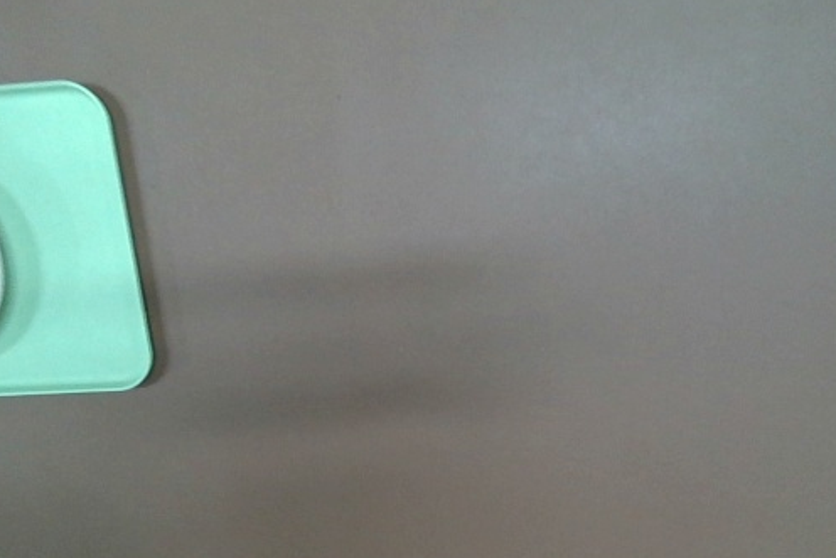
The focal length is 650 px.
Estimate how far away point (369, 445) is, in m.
0.61
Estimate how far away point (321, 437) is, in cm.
60.9
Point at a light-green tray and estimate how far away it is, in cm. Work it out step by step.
Pixel: (32, 150)
Endpoints: (18, 85), (32, 393)
Span in pixels = √((32 - 18)² + (393 - 85)²) = 308 px
Real span ≈ 27.3 cm
Depth = focal length · real span / span in pixels = 650 · 27.3 / 308 = 57.6 cm
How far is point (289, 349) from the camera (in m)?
0.59
